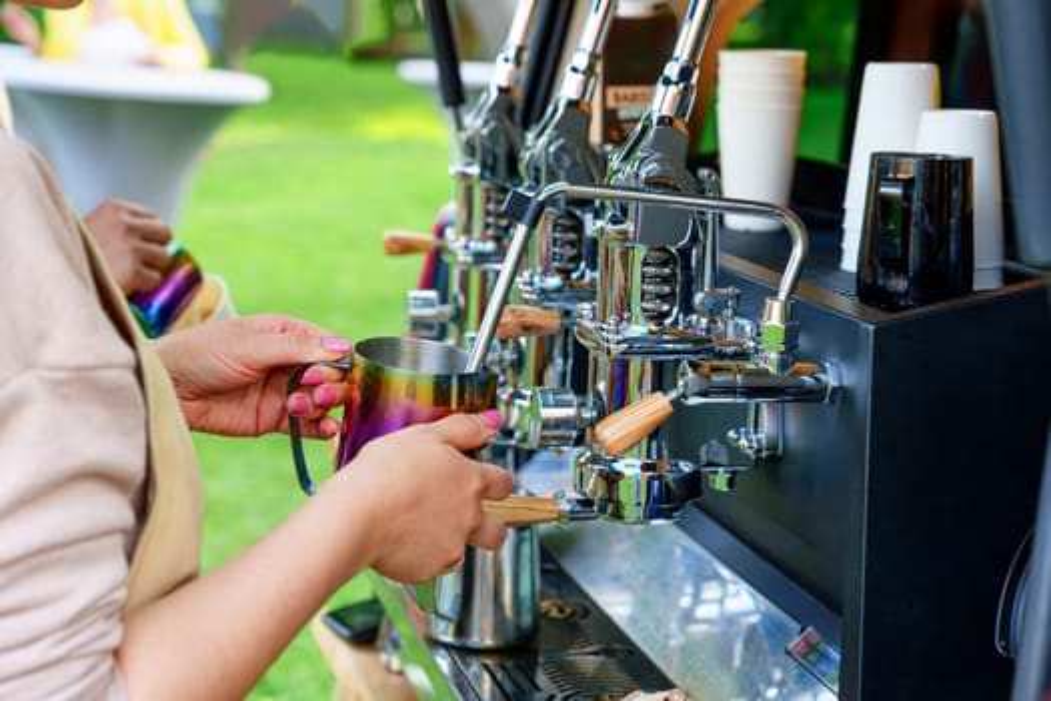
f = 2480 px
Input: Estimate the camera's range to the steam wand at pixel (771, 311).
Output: Roughly 171.6 cm.
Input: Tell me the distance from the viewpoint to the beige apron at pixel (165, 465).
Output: 149.9 cm.
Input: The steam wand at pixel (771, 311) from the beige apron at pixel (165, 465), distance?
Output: I get 45.4 cm.
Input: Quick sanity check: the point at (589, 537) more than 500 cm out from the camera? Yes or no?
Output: No
